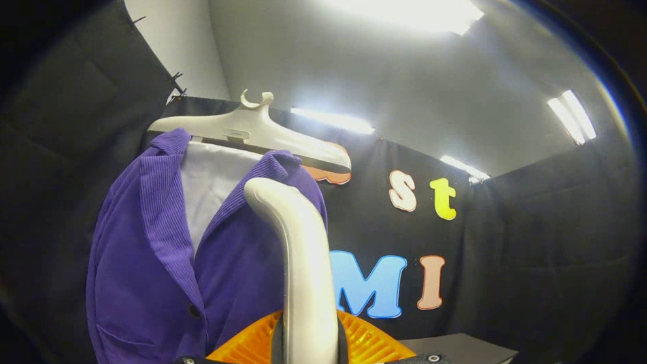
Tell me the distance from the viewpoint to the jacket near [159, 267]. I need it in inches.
Depth: 7.5 inches.
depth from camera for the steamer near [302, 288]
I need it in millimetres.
That's 101 millimetres.
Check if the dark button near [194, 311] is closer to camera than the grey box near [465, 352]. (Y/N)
Y.
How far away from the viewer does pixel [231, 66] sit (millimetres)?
2478 millimetres or so.
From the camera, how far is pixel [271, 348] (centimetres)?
7.0 centimetres from the camera.
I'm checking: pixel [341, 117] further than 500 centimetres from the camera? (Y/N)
N.
